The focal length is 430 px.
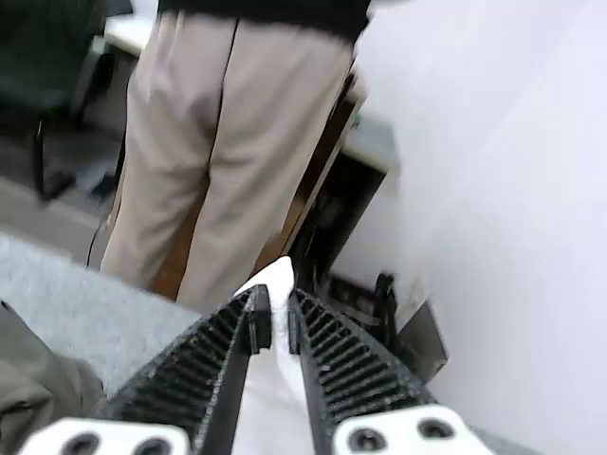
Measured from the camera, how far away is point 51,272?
2.040ft

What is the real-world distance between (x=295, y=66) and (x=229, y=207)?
27.6 centimetres

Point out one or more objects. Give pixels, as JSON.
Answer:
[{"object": "white shirt", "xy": [274, 284]}, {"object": "olive shirt", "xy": [39, 393]}]

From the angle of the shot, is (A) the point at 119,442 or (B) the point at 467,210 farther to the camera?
(B) the point at 467,210

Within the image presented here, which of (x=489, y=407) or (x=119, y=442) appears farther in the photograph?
(x=489, y=407)

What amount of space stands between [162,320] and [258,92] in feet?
1.223

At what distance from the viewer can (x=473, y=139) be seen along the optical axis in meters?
1.342

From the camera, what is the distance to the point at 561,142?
3.454 ft

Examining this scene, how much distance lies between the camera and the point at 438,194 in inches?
56.69

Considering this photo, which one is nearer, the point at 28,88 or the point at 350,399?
the point at 350,399

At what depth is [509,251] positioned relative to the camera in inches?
45.21

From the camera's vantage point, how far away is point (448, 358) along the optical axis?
4.216 feet

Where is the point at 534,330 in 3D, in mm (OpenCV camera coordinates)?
(576, 257, 1026)

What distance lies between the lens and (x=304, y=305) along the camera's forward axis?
4.83 inches

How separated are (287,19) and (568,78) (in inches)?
32.48

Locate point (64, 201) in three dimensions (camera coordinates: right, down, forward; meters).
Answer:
(-0.854, -0.077, 1.627)

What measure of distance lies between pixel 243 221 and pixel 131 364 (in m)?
0.346

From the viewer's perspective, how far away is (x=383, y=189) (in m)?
1.531
